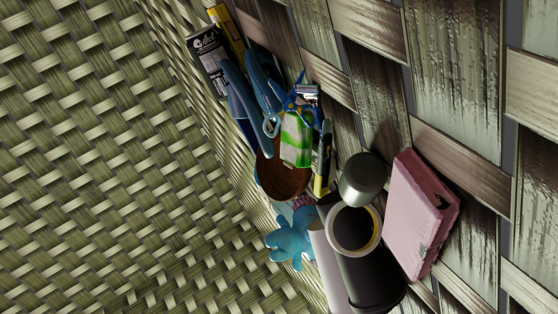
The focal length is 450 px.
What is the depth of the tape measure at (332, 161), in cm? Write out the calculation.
Edges: (333, 147), (333, 180)
Physical size: about 6.1 cm
Size in pixels = 180 - 147 = 33 px
Distance from the camera = focal length * physical size / size in pixels = 450 * 6.1 / 33 = 83.2 cm
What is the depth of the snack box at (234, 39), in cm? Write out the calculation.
Edges: (213, 6), (246, 72)
Physical size: about 15.6 cm
Size in pixels = sqrt((246 - 213)^2 + (72 - 6)^2) = 74 px
Distance from the camera = focal length * physical size / size in pixels = 450 * 15.6 / 74 = 94.9 cm
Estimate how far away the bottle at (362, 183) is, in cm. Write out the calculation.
Edges: (362, 152), (362, 207)
Physical size: about 7.9 cm
Size in pixels = 207 - 152 = 55 px
Distance from the camera = focal length * physical size / size in pixels = 450 * 7.9 / 55 = 64.6 cm
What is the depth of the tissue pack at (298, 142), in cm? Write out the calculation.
Edges: (303, 110), (300, 168)
Physical size: about 10.7 cm
Size in pixels = sqrt((303 - 300)^2 + (168 - 110)^2) = 58 px
Distance from the camera = focal length * physical size / size in pixels = 450 * 10.7 / 58 = 83.0 cm
